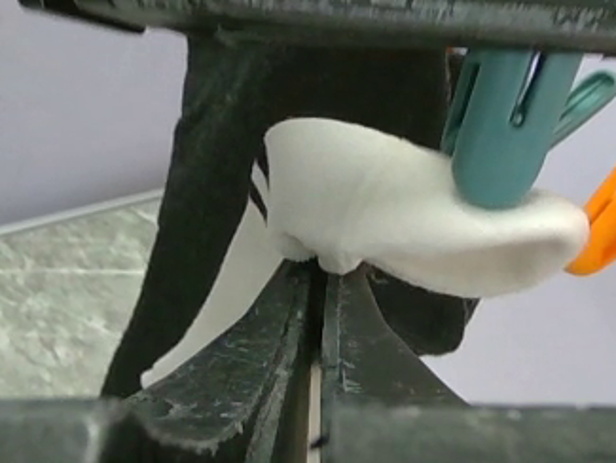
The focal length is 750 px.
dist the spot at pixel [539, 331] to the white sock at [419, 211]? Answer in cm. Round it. Around 52 centimetres, point to point.
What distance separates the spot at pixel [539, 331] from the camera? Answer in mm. Somewhere near 599 millimetres.
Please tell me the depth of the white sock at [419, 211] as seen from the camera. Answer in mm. 120 millimetres, roughly.
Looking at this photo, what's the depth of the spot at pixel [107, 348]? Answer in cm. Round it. Maybe 64 centimetres.
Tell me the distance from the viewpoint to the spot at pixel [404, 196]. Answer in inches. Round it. Roughly 5 inches.
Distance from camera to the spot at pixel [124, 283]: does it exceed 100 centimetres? no
